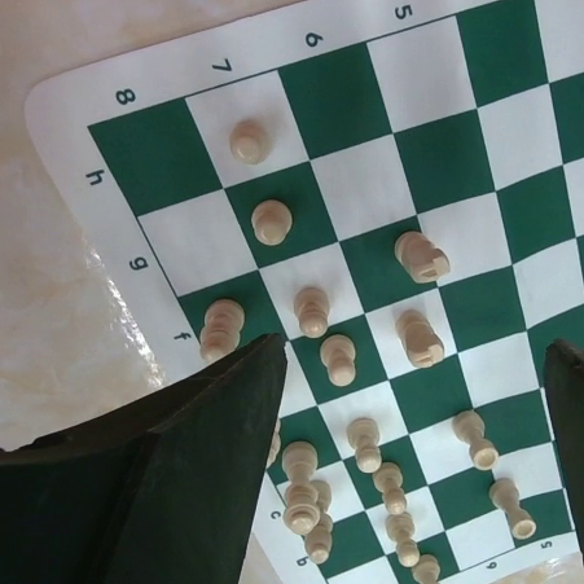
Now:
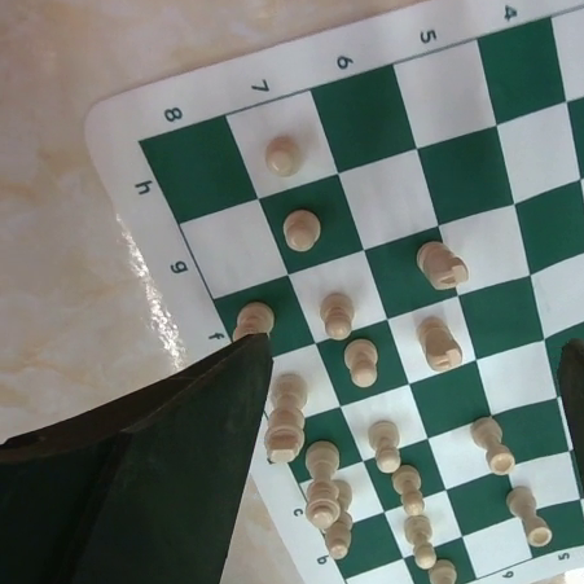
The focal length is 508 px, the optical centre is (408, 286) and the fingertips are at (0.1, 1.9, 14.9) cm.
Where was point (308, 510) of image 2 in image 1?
[287, 516]
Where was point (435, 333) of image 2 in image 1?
[415, 327]
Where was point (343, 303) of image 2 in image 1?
[318, 298]
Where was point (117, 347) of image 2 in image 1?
[73, 351]
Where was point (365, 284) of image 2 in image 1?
[341, 277]
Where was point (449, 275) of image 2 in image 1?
[430, 268]
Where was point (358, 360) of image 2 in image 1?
[335, 357]
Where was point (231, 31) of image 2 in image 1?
[187, 4]
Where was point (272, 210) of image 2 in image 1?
[239, 200]
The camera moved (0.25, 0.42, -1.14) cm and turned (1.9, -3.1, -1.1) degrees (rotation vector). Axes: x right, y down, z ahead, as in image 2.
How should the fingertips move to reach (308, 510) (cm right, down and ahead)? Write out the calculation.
Match in image 1: (287, 516)
Lens distortion: small
With the camera's turn undone = (287, 516) rotated by (-1.9, 3.1, 1.1) degrees = (310, 532)
Parallax in y = 532 - 510 = 22 px
Pixels from centre = 532 - 286 = 246 px
Depth = (focal length × move down - pixels from centre × move ahead) / parallax = (508 × 0.42 - 246 × (-1.14)) / 22 = (213.36 - (-280.44)) / 22 = 493.8 / 22 = 22.4 cm
Right of the camera = (x - centre x) × depth / focal length = (308 - 408) × 22.4 / 508 = -4.4 cm
Down from the camera = (y - centre y) × depth / focal length = (510 - 286) × 22.4 / 508 = 9.9 cm
From the fingertips = (right, down, depth) - fingertips = (-4.4, 9.9, 22.4) - (0.1, 1.9, 14.9) = (-4.5, 8.0, 7.5) cm
Between the fingers? no
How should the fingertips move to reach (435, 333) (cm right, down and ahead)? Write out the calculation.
Match in image 1: (415, 327)
Lens distortion: small
With the camera's turn undone = (415, 327) rotated by (-1.9, 3.1, 1.1) degrees = (442, 345)
Parallax in y = 345 - 333 = 12 px
Pixels from centre = 345 - 286 = 59 px
Depth = (focal length × move down - pixels from centre × move ahead) / parallax = (508 × 0.42 - 59 × (-1.14)) / 12 = (213.36 - (-67.26)) / 12 = 280.62 / 12 = 23.4 cm
Right of the camera = (x - centre x) × depth / focal length = (435 - 408) × 23.4 / 508 = 1.2 cm
Down from the camera = (y - centre y) × depth / focal length = (333 - 286) × 23.4 / 508 = 2.2 cm
From the fingertips = (right, down, depth) - fingertips = (1.2, 2.2, 23.4) - (0.1, 1.9, 14.9) = (1.1, 0.3, 8.5) cm
Between the fingers? no
